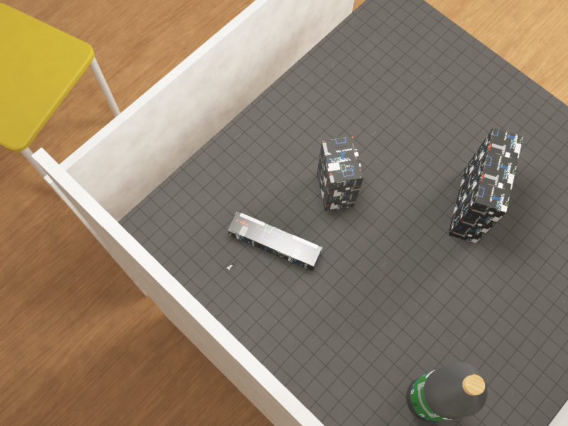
Measured in 3D, the distance from the bottle near <447, 393> to the box near <339, 173> is 0.46 meters.
Of the two, the bottle near <447, 393> and point <332, 188>, the one nearest the camera is the bottle near <447, 393>.
The distance between the lens and the box near <339, 173> is 1.24 meters.
Looking through the camera, point <206, 67> is about 1.43 meters away.
Measured from the camera, point <410, 101> is 1.48 meters away.
The scene depth at point <424, 420> is 1.22 meters.
